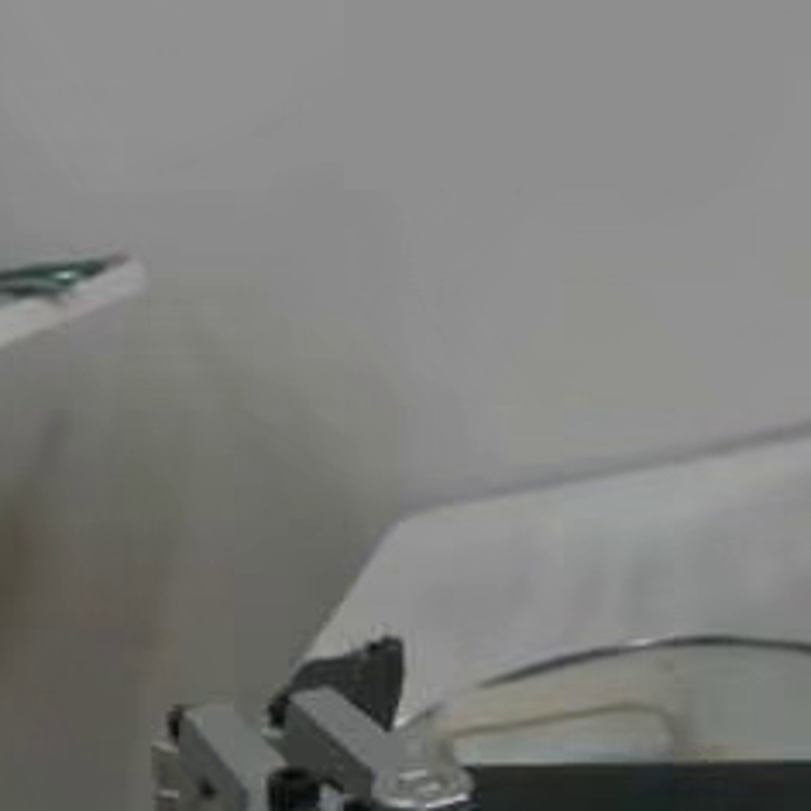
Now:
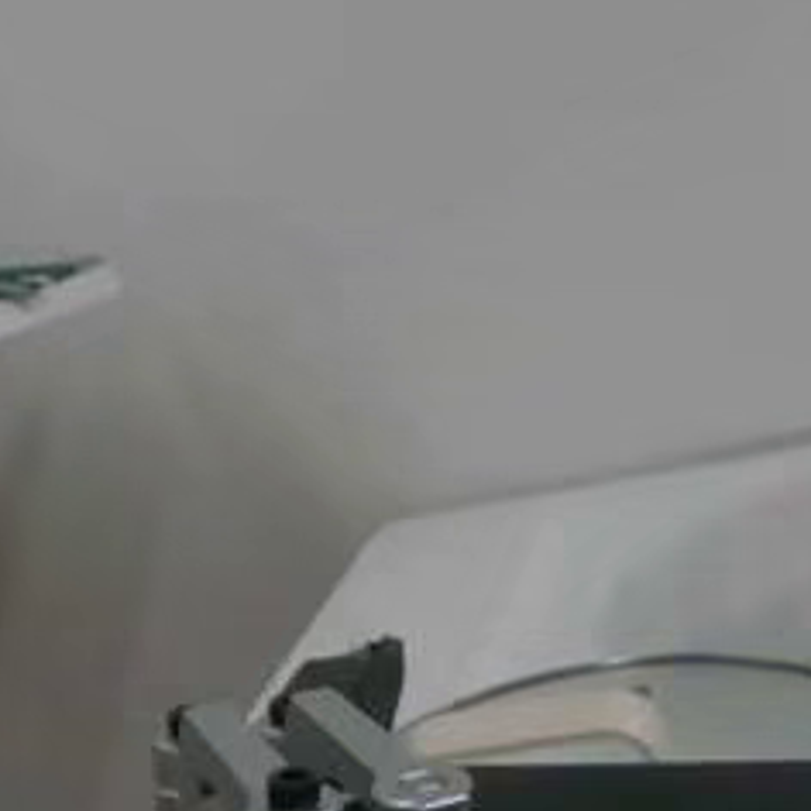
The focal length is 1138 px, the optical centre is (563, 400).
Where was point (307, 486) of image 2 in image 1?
[327, 478]
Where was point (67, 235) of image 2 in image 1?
[84, 232]
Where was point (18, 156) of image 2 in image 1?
[43, 156]
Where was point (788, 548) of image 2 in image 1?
[803, 534]
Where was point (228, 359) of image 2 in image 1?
[249, 354]
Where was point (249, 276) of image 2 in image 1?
[269, 273]
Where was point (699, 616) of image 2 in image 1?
[716, 601]
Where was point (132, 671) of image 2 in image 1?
[155, 662]
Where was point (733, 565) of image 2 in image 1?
[749, 551]
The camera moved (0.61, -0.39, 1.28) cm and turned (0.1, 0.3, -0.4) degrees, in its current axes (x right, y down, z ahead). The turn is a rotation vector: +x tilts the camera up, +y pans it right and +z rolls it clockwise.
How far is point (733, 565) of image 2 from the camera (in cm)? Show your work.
Match in image 1: (749, 551)
Lens distortion: small
Without the rotation = (749, 551) rotated by (-0.1, -0.3, 0.4) degrees = (742, 554)
Parallax in y = 554 - 565 = -11 px
Pixels from centre = 554 - 400 = 154 px
Depth = (focal length * move down - pixels from centre * move ahead) / parallax = (1138 * (-0.39) - 154 * 1.28) / (-11) = (-443.82 - 197.12) / (-11) = -640.94 / (-11) = 58.3 cm
